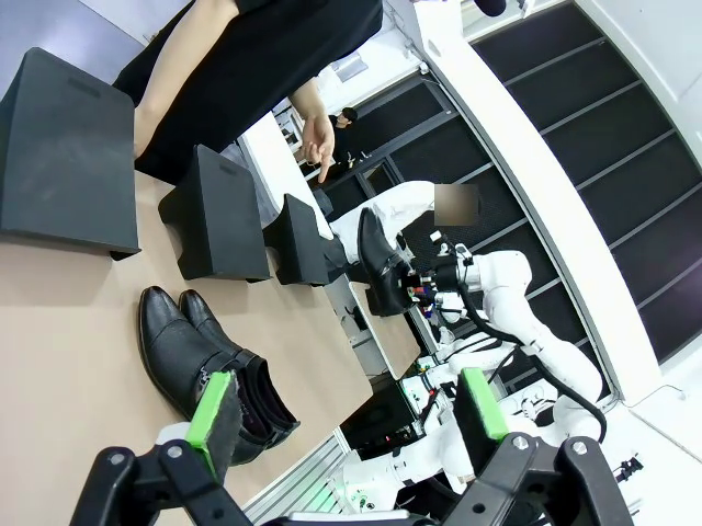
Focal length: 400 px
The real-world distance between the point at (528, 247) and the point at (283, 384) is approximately 4.32 metres.
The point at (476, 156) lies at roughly 4.73 metres from the camera.
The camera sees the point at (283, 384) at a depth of 0.77 metres.
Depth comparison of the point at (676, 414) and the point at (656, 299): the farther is the point at (656, 299).
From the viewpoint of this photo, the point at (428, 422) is 2.22 metres away.
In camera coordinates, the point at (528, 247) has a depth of 4.43 metres.
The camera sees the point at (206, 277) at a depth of 0.65 metres.
